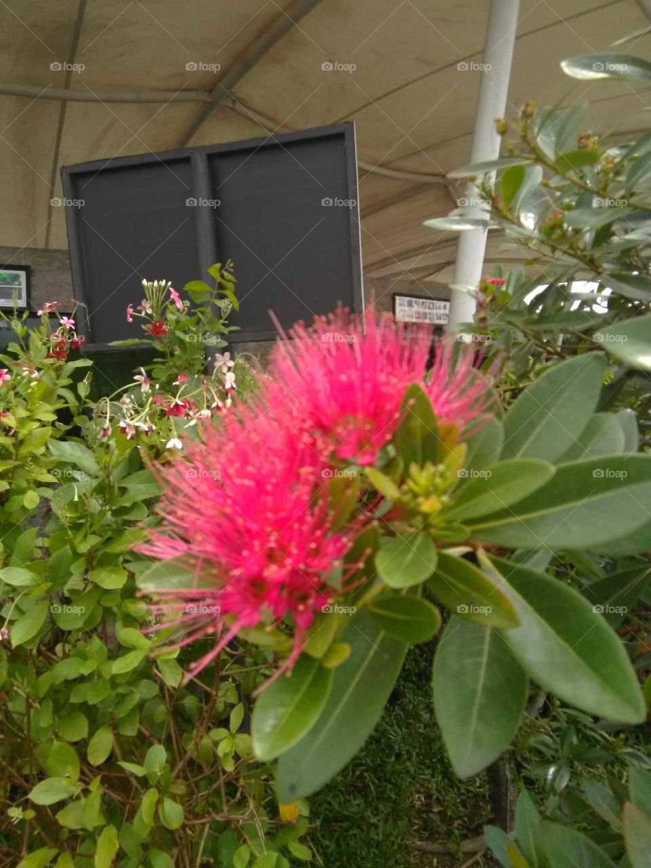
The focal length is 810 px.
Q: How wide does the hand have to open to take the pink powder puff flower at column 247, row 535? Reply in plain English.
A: The physical width of the pink powder puff flower at column 247, row 535 comes out to 8.0 cm.
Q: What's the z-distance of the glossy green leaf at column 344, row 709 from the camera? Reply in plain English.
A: Along the camera's viewing axis, the glossy green leaf at column 344, row 709 is 24.4 cm out.
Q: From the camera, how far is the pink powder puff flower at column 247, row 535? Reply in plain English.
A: From the viewpoint of this photo, the pink powder puff flower at column 247, row 535 is 23.6 cm away.
